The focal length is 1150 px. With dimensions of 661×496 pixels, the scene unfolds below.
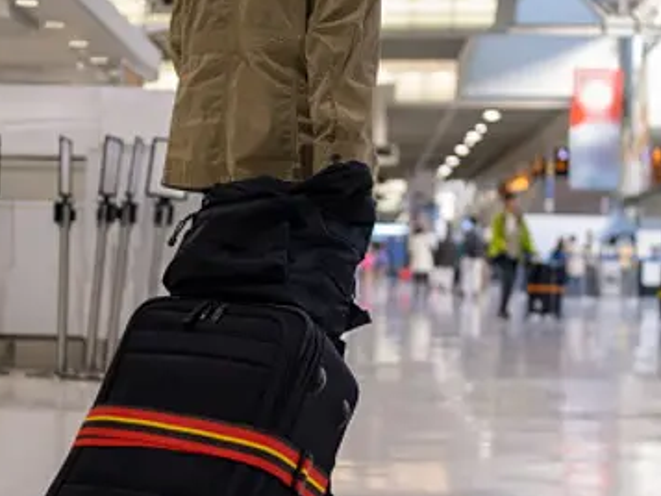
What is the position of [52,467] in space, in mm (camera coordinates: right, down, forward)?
(-890, 704, 3728)

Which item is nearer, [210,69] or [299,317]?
[299,317]

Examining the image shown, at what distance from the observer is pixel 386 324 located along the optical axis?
12850 mm

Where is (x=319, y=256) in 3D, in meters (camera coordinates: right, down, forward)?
(-0.02, 0.02, 2.17)

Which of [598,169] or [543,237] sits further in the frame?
[543,237]

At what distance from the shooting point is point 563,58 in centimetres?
2410

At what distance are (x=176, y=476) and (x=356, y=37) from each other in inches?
37.0

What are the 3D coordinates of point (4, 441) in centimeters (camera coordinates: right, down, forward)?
(-119, 71, 428)

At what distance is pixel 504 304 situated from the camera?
569 inches

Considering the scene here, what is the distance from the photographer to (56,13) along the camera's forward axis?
8152mm

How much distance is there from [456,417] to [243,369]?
3312mm

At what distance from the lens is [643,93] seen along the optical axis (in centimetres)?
2070

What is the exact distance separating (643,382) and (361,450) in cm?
331

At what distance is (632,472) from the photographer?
377 centimetres

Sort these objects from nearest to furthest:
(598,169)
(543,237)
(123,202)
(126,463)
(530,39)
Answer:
1. (126,463)
2. (123,202)
3. (598,169)
4. (530,39)
5. (543,237)

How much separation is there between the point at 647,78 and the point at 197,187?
20.3 metres

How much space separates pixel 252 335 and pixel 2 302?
5.52 metres

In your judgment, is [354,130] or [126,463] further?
[354,130]

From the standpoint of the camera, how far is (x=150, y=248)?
6712mm

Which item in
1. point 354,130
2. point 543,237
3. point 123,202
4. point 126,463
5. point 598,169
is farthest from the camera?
point 543,237

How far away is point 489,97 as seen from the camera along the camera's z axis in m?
24.0

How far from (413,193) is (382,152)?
20.5 metres

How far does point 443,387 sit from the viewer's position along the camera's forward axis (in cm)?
635
